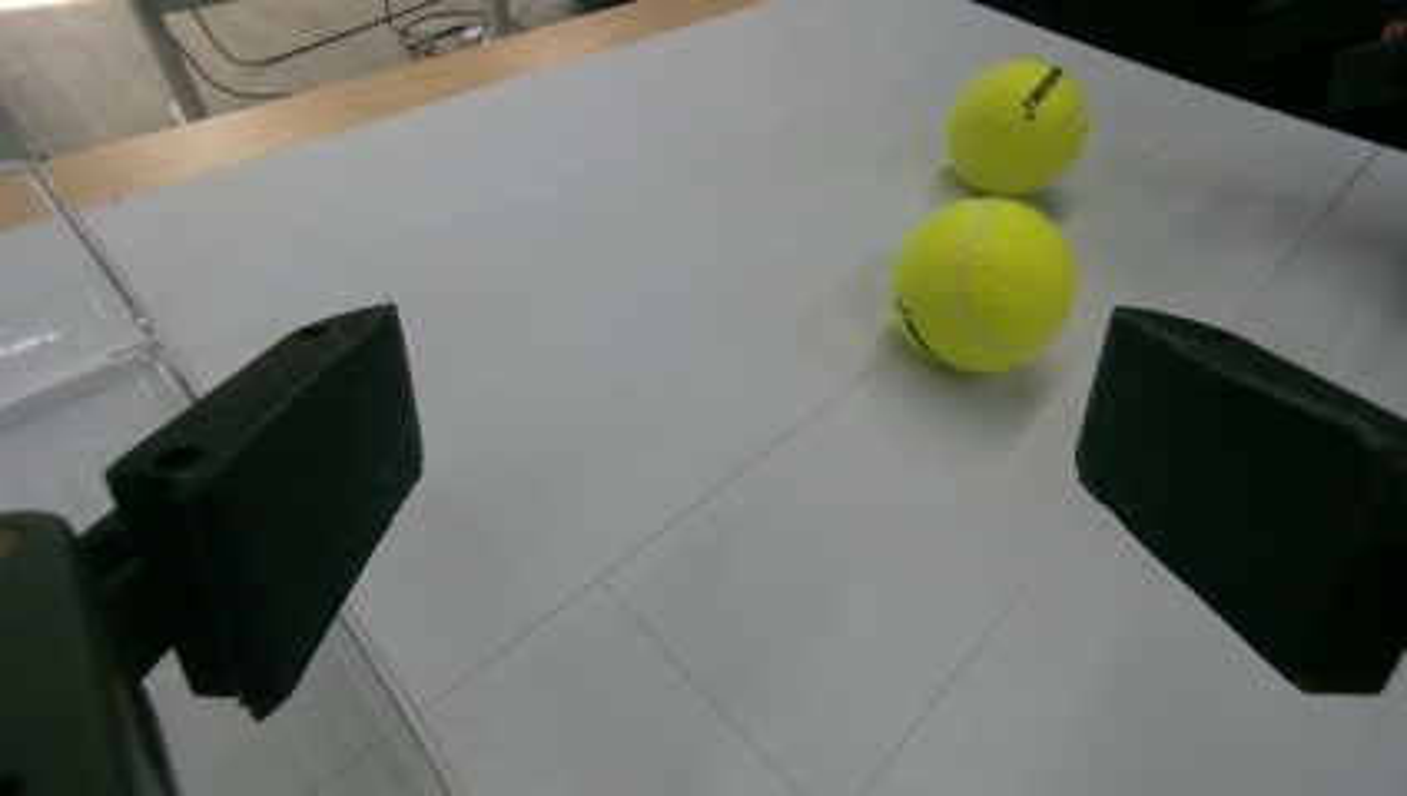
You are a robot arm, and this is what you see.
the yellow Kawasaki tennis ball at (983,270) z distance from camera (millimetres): 247
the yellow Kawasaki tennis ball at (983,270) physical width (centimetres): 6.2
